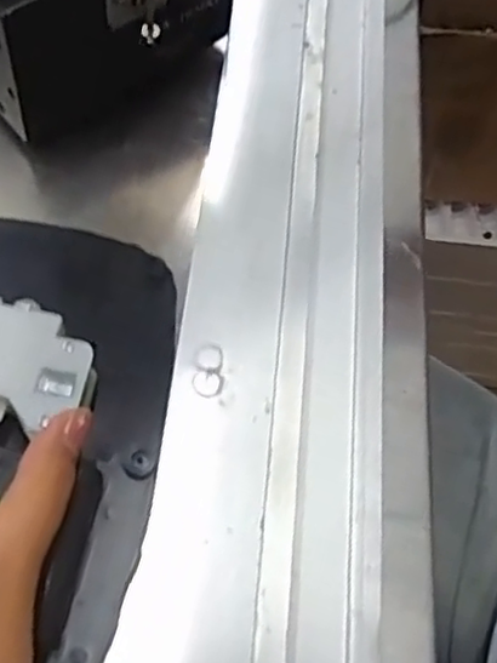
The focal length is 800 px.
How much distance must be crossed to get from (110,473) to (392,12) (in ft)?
1.062

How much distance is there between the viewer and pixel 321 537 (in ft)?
0.883

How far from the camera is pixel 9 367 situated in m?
0.281

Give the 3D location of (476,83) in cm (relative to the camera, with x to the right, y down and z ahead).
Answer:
(21.5, -23.6, 75.6)

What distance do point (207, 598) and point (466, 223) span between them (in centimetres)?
75.7

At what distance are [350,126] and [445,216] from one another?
0.605 meters

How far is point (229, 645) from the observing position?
0.822 ft

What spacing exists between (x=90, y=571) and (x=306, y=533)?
0.074 meters

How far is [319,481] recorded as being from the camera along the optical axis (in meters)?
0.276

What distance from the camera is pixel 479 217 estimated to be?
94.5cm

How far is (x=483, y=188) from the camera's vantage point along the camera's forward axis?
909 mm

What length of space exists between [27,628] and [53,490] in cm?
4.1

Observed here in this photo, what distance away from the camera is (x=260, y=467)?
277 mm

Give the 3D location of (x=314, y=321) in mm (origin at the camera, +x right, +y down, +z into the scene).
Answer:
(25, -4, 307)

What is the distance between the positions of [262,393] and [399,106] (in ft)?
0.625

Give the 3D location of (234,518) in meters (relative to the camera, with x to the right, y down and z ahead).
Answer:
(-0.005, 0.061, 0.270)

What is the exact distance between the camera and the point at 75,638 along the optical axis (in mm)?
264

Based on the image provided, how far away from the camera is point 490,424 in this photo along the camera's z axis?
508 millimetres
